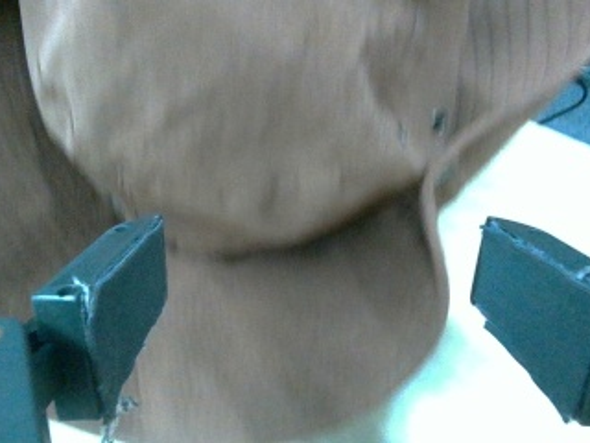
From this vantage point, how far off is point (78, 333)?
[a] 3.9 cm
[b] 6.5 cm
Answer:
[b] 6.5 cm
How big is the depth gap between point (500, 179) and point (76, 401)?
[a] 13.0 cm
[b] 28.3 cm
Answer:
[b] 28.3 cm
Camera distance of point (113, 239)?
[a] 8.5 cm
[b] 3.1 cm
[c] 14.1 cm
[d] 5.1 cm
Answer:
[a] 8.5 cm
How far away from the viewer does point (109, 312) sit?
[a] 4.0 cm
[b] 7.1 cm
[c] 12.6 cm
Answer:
[b] 7.1 cm
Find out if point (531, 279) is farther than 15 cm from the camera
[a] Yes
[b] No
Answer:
[b] No
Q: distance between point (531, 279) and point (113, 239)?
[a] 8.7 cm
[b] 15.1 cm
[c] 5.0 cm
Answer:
[a] 8.7 cm
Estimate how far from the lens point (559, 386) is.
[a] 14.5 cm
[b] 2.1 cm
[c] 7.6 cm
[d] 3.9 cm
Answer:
[c] 7.6 cm
